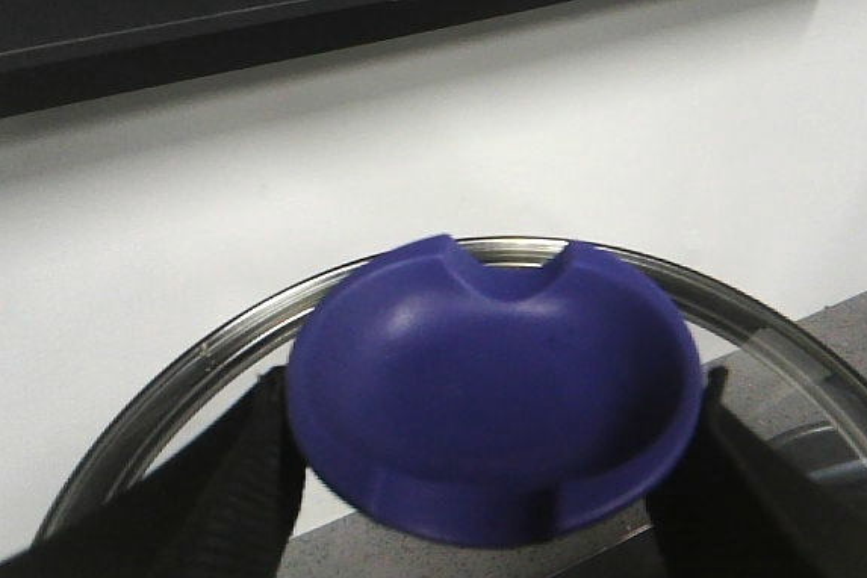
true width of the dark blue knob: 0.054 m.
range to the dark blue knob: 0.103 m.
